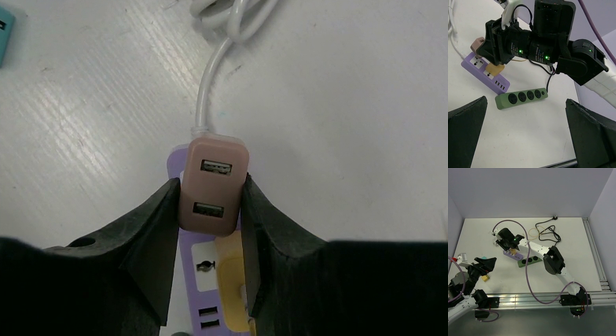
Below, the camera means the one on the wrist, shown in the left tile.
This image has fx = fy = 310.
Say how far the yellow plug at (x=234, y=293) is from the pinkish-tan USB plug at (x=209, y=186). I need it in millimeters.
Approx. 95mm

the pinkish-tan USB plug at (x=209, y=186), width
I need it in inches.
Approx. 1.0in

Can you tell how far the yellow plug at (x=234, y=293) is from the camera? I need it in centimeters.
Approx. 3.0cm

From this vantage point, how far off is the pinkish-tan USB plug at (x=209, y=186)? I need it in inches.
Approx. 4.9in

